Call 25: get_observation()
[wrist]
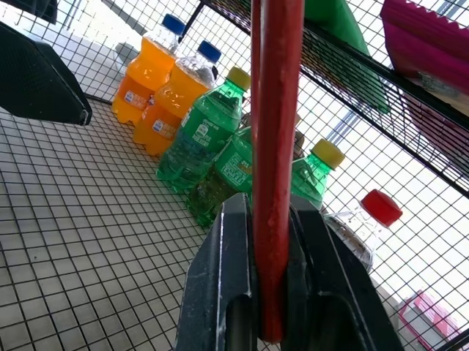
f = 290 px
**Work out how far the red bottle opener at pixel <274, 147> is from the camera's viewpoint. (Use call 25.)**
0.057 m.

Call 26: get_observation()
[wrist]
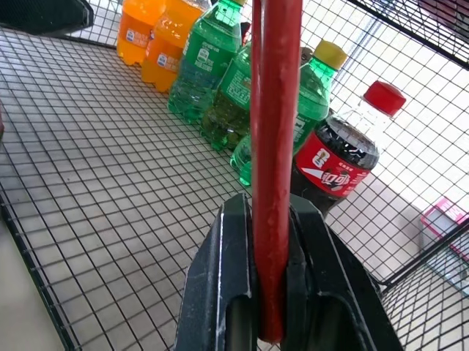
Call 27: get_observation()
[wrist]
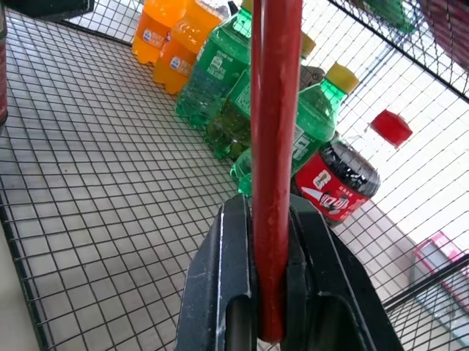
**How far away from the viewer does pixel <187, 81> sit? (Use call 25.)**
0.358 m.

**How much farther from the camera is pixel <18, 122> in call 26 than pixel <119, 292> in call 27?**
0.062 m.

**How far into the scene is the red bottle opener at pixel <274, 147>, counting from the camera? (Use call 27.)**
0.057 m.

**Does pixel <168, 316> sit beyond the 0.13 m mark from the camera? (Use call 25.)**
Yes.

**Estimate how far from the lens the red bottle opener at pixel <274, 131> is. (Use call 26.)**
0.057 m.

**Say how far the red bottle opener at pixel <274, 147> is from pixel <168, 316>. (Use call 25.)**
0.206 m.

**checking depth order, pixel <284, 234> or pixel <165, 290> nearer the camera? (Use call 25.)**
Pixel <284, 234>.

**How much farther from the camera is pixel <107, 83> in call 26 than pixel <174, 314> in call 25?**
0.133 m.

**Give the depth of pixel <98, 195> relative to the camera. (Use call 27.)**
0.218 m.

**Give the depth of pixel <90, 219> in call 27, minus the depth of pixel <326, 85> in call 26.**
-0.073 m.

